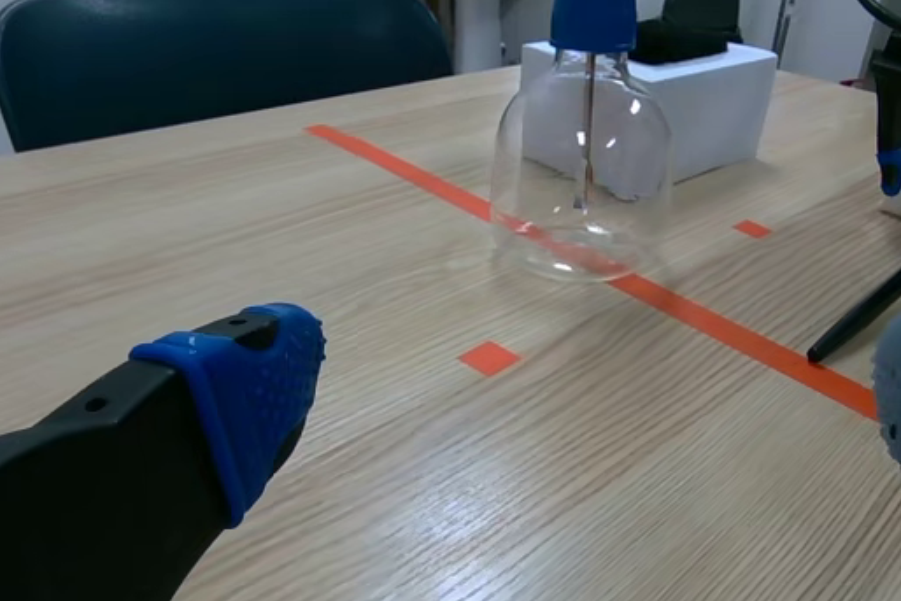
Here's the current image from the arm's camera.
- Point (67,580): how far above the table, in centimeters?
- 12 centimetres.
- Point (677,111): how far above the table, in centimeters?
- 5 centimetres.
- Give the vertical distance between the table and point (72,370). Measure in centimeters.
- 0 centimetres.
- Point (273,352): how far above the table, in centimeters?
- 12 centimetres.
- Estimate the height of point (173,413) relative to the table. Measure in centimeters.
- 12 centimetres.
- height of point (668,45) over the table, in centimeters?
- 8 centimetres.
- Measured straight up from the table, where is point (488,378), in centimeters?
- 0 centimetres.
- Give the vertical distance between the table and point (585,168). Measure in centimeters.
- 6 centimetres.
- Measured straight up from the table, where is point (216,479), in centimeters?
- 11 centimetres.
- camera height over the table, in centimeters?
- 17 centimetres.
